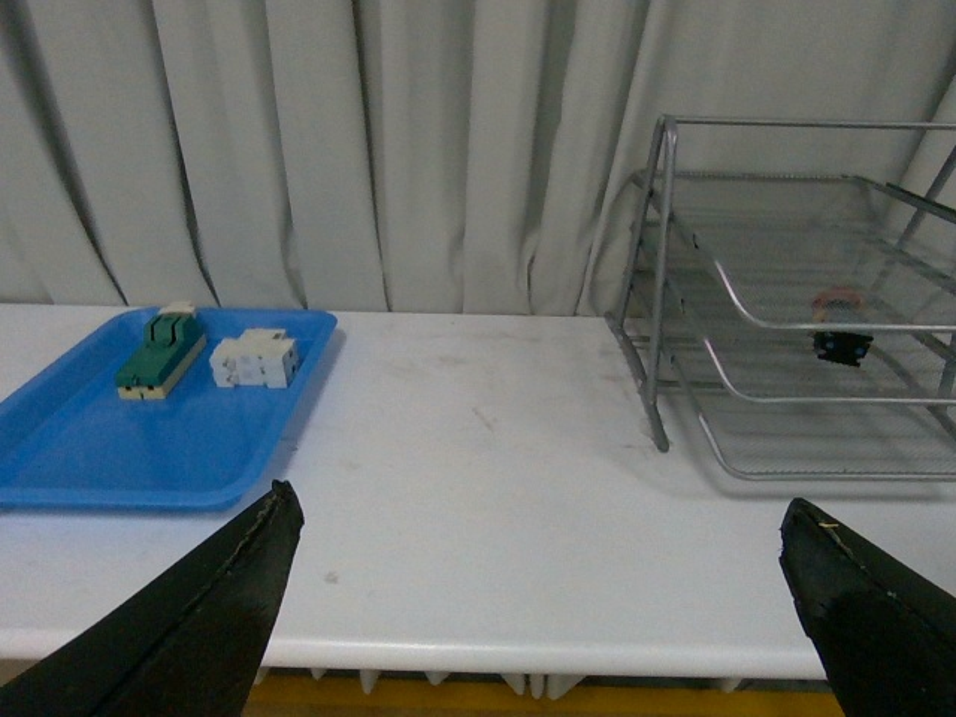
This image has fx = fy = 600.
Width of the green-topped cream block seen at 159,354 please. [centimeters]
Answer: 5 centimeters
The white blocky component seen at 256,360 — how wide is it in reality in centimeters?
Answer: 8 centimeters
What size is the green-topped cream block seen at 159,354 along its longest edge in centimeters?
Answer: 11 centimeters
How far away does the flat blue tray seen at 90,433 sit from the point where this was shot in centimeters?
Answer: 54 centimeters
